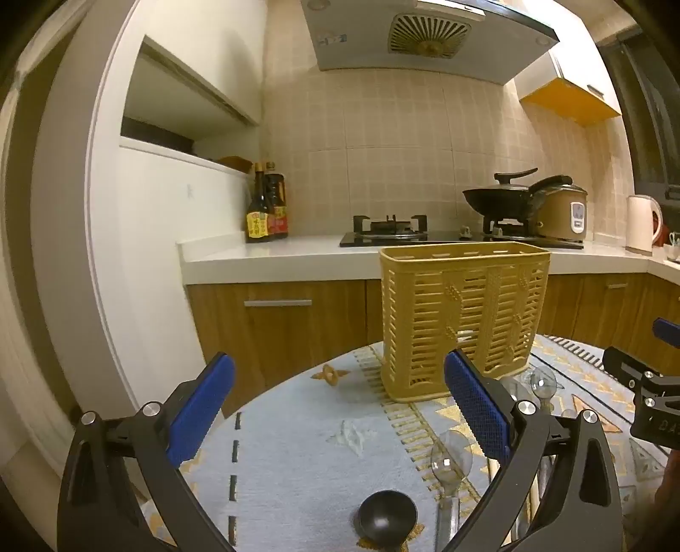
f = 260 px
[request] Looking at this photo, what's the depth of pixel 467,113? Use centimetres.
[reply] 88.2
[request] Relative to the camera, is pixel 288,374 farther off than pixel 228,144? Answer yes or no.
[reply] no
[request] Which is closer to where the photo was taken from, pixel 431,254 or pixel 443,143?
[reply] pixel 431,254
[request] Would you say pixel 420,346 or pixel 454,486 is farther from the camera?
[reply] pixel 420,346
